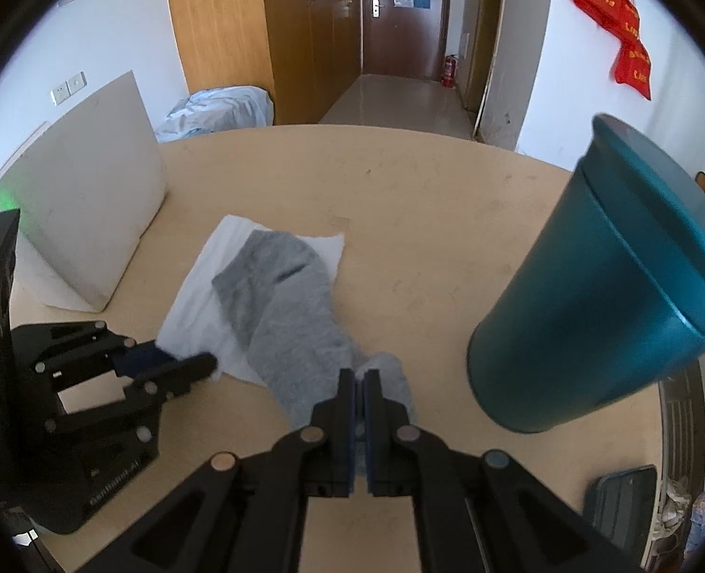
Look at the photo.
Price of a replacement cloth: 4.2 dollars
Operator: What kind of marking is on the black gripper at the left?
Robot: It has small, light-coloured lettering on its side.
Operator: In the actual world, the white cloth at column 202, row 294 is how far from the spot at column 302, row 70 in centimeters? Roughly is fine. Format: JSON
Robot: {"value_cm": 191}
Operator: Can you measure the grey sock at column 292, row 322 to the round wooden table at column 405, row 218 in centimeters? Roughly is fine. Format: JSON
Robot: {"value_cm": 13}
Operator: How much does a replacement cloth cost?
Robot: A replacement cloth costs 4.2 dollars.
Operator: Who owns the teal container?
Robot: The photo can't tell us who owns it.
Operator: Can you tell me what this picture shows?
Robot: Black robot grippers reach over a light wooden table holding a grey piece of fabric, a white cloth and a teal container, with a hallway in the background.
